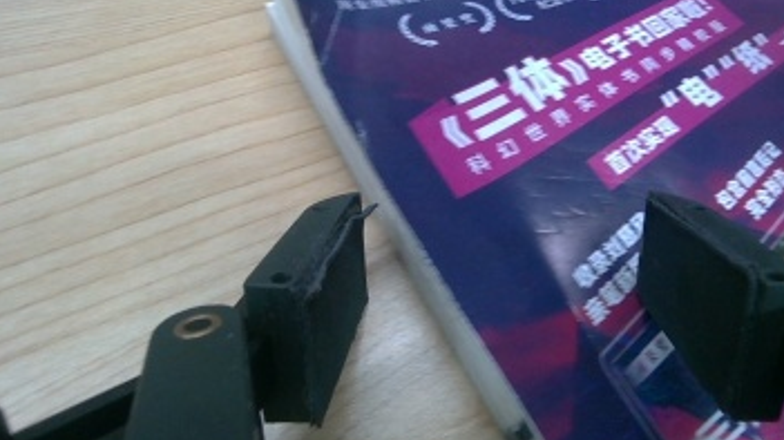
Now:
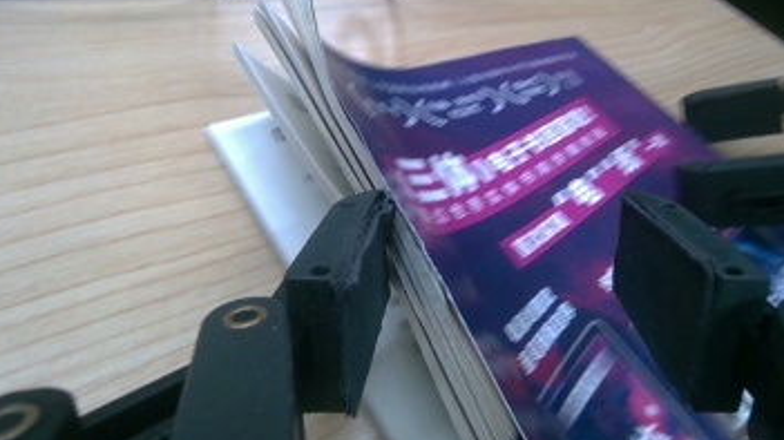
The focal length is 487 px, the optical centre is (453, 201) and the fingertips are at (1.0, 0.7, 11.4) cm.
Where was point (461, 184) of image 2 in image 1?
[543, 94]
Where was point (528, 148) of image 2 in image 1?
[630, 42]
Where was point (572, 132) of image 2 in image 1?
[685, 25]
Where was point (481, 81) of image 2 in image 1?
out of view
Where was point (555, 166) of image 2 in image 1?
[663, 62]
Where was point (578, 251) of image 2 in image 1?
[690, 163]
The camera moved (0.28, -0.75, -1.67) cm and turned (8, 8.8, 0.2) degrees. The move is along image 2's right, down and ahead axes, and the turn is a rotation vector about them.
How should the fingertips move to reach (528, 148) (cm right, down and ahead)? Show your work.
Same point in image 1: (630, 42)
Lens distortion: small
Corrected for the turn = (630, 42) rotated by (-8, -8.8, -0.2) degrees = (544, 119)
Disparity in y = 119 − 148 = -29 px
Pixels from centre = 119 − 201 = -82 px
Depth = (focal length × move down − pixels from centre × move ahead) / disparity = (487 × (-0.75) − (-82) × (-1.67)) / (-29) = (-365.25 − 136.94) / (-29) = -502.19 / (-29) = 17.3 cm
Right of the camera = (x − centre x) × depth / focal length = (528 − 453) × 17.3 / 487 = 2.7 cm
Down from the camera = (y − centre y) × depth / focal length = (148 − 201) × 17.3 / 487 = -1.9 cm
From the fingertips = (right, down, depth) − fingertips = (2.7, -1.9, 17.3) − (1.0, 0.7, 11.4) = (1.7, -2.6, 5.9) cm
Between the fingers? no
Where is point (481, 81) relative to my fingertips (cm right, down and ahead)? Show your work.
Same point in image 1: out of view, so can't triangulate
Depth ≈ 19.6 cm
Right of the camera = (x − centre x) × depth / focal length = (481 − 453) × 19.6 / 487 = 1.1 cm
Down from the camera = (y − centre y) × depth / focal length = (81 − 201) × 19.6 / 487 = -4.8 cm
From the fingertips = (right, down, depth) − fingertips = (1.1, -4.8, 19.6) − (1.0, 0.7, 11.4) = (0.1, -5.5, 8.2) cm
Between the fingers? no
